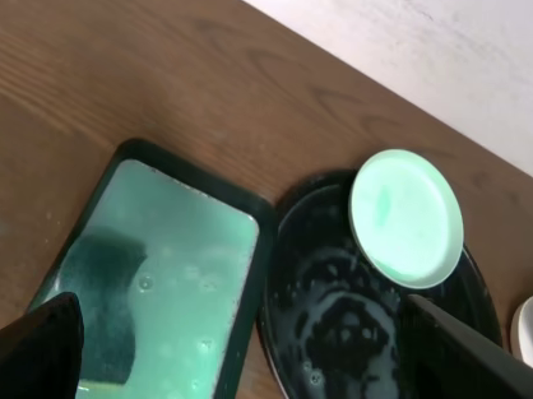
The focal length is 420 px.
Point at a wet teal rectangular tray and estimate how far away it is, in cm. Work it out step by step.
Position in the image: (162, 264)
Opposite edges: (65, 246), (249, 337)
Span in pixels = √((249 - 65)² + (337 - 246)²) = 205 px
Actual span ≈ 19.5 cm
Depth = focal length · actual span / span in pixels = 420 · 19.5 / 205 = 40.0 cm
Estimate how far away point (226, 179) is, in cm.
49.0
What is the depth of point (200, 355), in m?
0.387
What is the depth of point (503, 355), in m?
0.066
